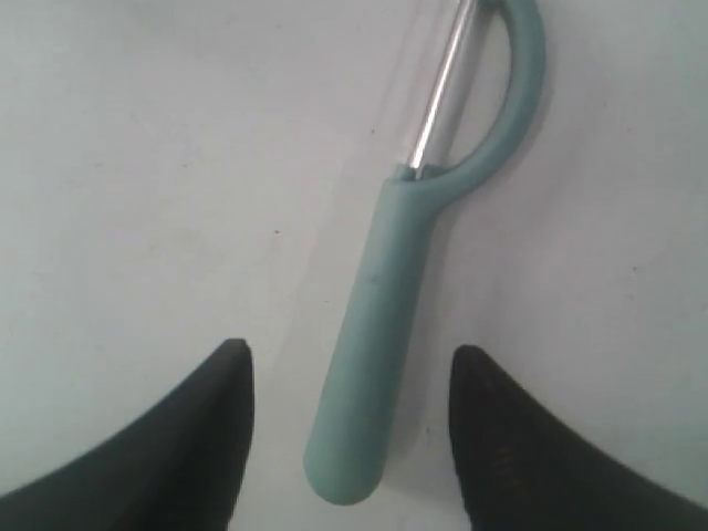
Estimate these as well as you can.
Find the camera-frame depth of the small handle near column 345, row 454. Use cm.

15.8 cm

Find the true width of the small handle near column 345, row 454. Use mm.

20 mm

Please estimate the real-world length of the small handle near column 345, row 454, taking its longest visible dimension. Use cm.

9.5 cm

